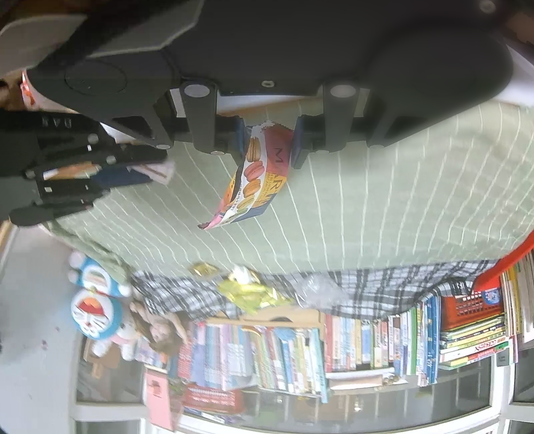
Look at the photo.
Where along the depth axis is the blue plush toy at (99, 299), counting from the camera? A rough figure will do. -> 0.55 m
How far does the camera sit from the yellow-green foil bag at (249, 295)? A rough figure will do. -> 0.50 m
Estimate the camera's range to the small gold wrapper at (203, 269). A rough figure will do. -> 0.50 m
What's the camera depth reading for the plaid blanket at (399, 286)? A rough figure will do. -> 0.57 m
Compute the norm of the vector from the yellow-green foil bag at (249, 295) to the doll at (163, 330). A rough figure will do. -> 0.38 m
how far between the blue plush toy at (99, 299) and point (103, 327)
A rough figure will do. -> 0.08 m
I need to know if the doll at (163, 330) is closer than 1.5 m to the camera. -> yes
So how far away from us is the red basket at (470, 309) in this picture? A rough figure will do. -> 0.51 m
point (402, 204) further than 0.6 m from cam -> no
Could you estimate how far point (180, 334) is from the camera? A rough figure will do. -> 0.69 m
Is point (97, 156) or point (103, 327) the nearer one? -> point (97, 156)
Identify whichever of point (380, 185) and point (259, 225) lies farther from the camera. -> point (259, 225)
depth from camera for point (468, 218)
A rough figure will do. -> 0.29 m
